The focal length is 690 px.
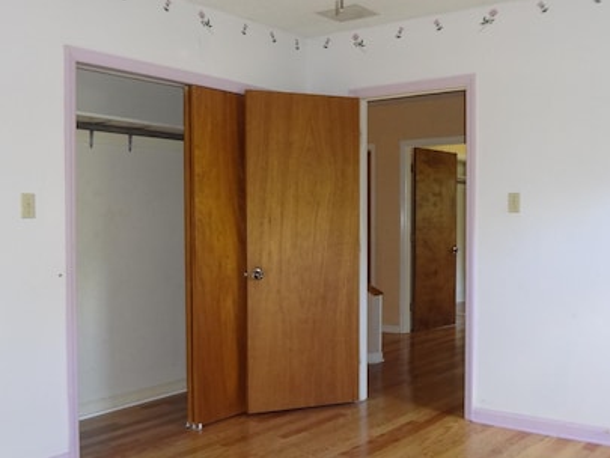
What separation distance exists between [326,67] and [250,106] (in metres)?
0.83

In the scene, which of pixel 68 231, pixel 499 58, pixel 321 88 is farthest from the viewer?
pixel 321 88

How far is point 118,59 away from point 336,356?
2.23m

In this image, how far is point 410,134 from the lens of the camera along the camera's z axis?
7278 mm

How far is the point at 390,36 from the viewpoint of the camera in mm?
4434

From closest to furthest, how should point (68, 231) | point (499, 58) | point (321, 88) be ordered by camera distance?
point (68, 231) → point (499, 58) → point (321, 88)

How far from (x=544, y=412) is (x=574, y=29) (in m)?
2.13

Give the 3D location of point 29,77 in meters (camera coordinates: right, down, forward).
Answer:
(-1.27, -0.70, 3.24)

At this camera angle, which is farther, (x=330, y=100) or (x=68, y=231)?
(x=330, y=100)

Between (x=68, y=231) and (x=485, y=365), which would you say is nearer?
(x=68, y=231)

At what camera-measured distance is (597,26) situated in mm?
3693

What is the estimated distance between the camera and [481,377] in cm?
409

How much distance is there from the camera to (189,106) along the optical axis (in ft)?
13.1

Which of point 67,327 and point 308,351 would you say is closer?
point 67,327

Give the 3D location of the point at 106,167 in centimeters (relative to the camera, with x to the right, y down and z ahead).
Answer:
(-125, -38, 442)

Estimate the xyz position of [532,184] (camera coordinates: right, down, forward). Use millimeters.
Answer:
(1292, -252, 3902)

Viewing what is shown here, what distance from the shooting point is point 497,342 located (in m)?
4.04

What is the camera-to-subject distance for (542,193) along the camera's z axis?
12.7 ft

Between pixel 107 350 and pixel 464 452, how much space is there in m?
2.30

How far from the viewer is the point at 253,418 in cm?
422

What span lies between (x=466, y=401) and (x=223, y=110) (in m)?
2.28

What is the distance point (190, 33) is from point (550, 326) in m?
2.63

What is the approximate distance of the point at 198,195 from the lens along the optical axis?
13.1 feet
